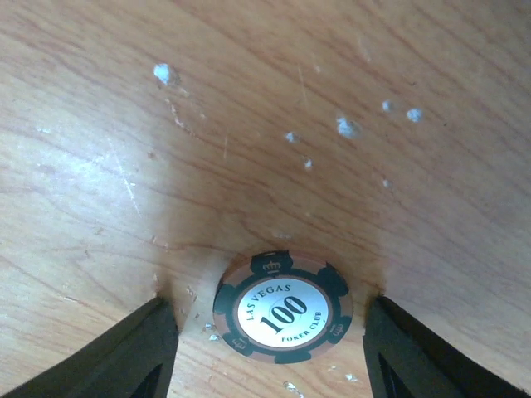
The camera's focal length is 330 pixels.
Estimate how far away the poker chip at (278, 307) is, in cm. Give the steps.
Physical size ~ 3.9 cm
Edges: (213, 307), (352, 307)
Size in the image = 352 - 213 = 139 px
Depth = focal length * physical size / size in the image = 330 * 3.9 / 139 = 9.3 cm
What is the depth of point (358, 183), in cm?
7.9
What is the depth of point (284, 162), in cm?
7.7
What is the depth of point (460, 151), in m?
0.07
